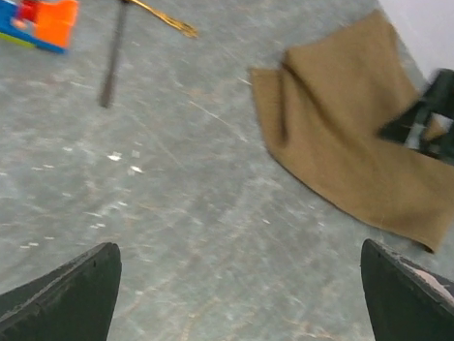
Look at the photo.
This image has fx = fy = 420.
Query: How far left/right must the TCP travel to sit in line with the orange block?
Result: left by 182 mm
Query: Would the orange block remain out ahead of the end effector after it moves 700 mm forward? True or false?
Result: false
